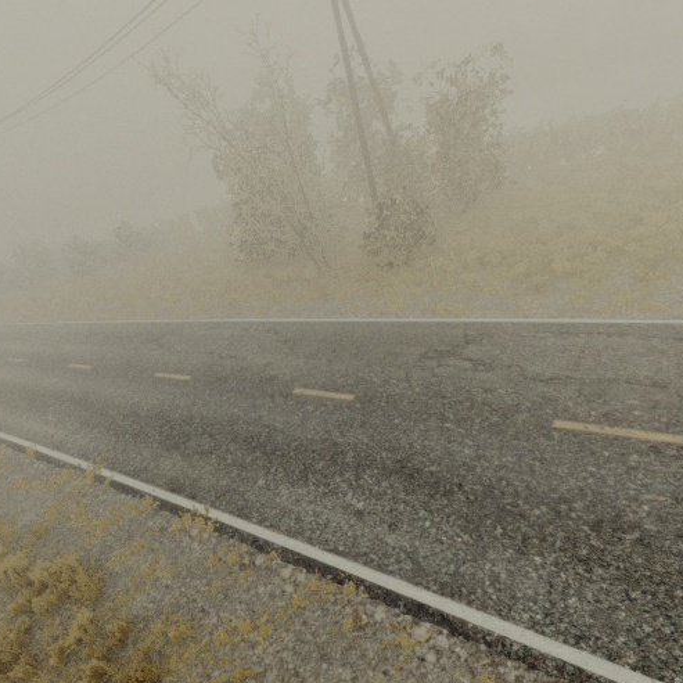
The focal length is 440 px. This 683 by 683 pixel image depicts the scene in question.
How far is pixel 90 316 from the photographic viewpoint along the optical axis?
2354 centimetres

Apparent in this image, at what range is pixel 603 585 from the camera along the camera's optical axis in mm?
5602

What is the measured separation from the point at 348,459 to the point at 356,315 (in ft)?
21.5

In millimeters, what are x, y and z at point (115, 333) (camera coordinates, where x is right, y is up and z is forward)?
(-10107, 351, 19209)

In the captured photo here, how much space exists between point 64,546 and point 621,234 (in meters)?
16.8

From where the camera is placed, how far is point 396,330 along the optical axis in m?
12.4

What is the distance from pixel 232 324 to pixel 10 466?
806 cm

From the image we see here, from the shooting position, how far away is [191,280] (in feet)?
78.4

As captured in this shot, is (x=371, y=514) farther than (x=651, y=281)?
No

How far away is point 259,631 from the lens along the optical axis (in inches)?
252

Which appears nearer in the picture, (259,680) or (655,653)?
(655,653)

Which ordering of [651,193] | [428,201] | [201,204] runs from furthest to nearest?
[201,204] > [428,201] > [651,193]

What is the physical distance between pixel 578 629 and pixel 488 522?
167 cm

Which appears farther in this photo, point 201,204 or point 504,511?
point 201,204

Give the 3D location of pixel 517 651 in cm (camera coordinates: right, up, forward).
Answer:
(209, -372, 532)

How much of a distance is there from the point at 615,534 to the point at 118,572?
8322 millimetres

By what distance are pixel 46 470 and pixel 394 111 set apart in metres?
21.1

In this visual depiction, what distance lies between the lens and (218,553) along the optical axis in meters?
7.79

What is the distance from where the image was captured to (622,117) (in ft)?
62.9

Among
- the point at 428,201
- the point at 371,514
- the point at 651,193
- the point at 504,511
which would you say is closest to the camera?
the point at 504,511

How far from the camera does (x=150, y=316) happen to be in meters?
20.4

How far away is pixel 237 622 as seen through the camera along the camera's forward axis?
660cm

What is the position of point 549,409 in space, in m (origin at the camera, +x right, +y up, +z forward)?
(3.74, -1.25, 8.25)
